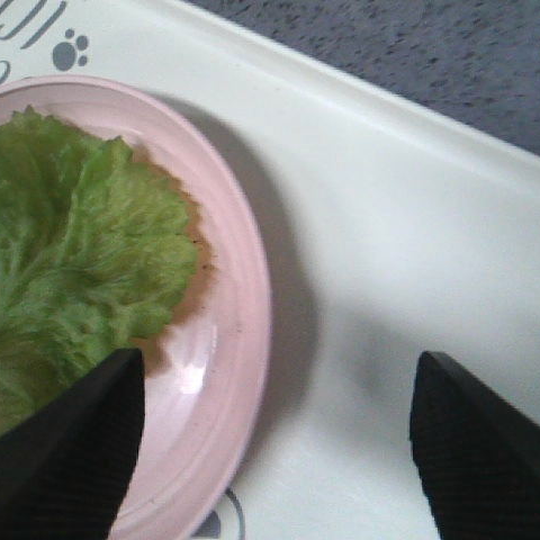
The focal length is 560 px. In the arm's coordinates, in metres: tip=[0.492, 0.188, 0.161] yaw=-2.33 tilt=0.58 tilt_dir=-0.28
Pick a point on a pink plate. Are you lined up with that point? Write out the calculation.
Pink plate: at (206, 388)
Going straight down, the gripper lands at: (348, 367)
Offset right in the picture: about -0.056 m
Offset up in the picture: about -0.011 m
Picture right, in the arm's axes = (cos(yaw), sin(yaw)) = (cos(-2.33), sin(-2.33)) = (-0.688, -0.725)
Picture up, in the arm's axes = (-sin(yaw), cos(yaw)) = (0.725, -0.688)
Move = offset right * picture right + offset up * picture up = -0.056 * (-0.688, -0.725) + (-0.011) * (0.725, -0.688) = (0.031, 0.048) m
Goal = tip + move = (0.492, 0.188) + (0.031, 0.048) = (0.523, 0.236) m
Distance to move = sqrt(0.031^2 + 0.048^2) = 0.057 m
Lined up (within 0.02 m)? 0.057 >= 0.02, so no
